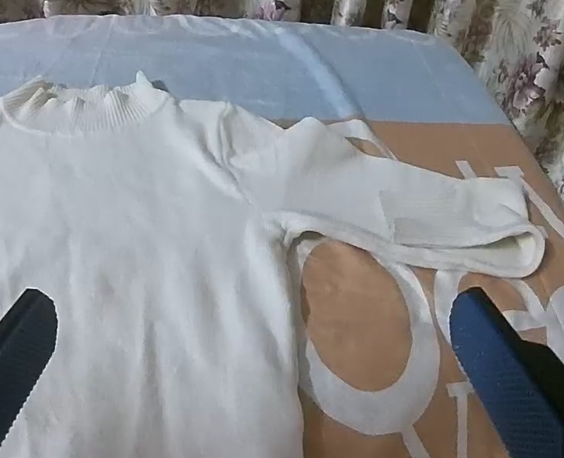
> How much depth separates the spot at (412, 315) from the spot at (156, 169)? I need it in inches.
Roughly 2.5 inches
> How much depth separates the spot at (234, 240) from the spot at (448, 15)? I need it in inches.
Roughly 15.7 inches
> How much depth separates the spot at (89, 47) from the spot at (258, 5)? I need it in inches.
Roughly 9.2 inches
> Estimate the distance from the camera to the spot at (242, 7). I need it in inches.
Roughly 32.8 inches
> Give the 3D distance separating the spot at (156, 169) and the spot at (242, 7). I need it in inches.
Roughly 21.9 inches
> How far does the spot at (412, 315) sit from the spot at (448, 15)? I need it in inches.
Roughly 25.4 inches
